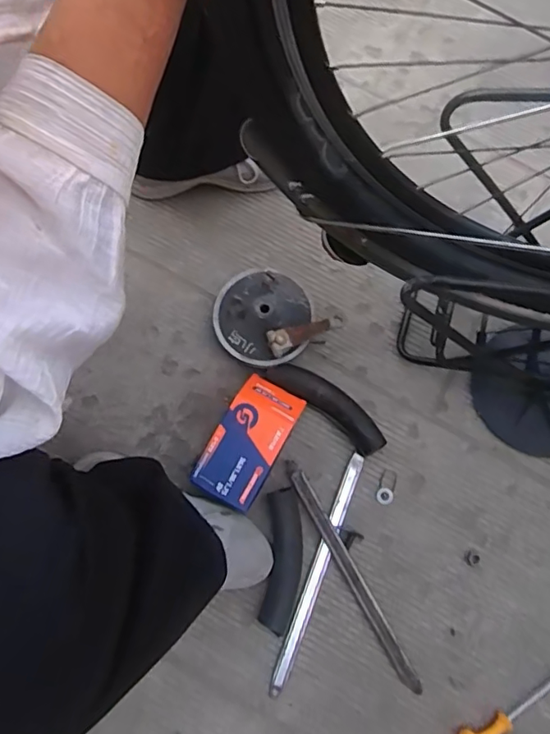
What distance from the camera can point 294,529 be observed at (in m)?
0.648

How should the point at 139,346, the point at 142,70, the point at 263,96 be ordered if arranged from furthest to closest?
the point at 139,346
the point at 263,96
the point at 142,70

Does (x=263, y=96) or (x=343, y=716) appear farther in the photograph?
(x=343, y=716)

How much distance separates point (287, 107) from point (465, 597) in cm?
56.7

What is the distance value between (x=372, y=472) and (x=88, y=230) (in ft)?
1.709

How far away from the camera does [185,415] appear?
26.97 inches

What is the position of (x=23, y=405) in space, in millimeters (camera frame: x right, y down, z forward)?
(-112, 17, 241)

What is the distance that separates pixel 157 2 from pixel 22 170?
8.3cm

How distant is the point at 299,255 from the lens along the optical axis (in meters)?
0.745

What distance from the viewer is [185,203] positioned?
755 mm

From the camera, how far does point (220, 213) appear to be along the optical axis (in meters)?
0.757

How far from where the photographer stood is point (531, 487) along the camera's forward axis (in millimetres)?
672

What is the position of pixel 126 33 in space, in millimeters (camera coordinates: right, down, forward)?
(-58, -130, 212)

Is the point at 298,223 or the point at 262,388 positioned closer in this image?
the point at 262,388

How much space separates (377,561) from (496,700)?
0.644ft

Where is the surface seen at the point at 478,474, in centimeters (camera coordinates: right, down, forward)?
(25.4, 13.4, 67.6)

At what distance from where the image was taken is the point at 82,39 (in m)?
0.210

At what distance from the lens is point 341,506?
65.8cm

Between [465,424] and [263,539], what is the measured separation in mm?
292

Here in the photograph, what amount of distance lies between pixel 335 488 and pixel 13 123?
540 millimetres

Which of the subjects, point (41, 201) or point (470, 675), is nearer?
point (41, 201)

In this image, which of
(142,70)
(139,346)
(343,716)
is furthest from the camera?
(139,346)

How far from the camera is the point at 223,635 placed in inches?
24.74
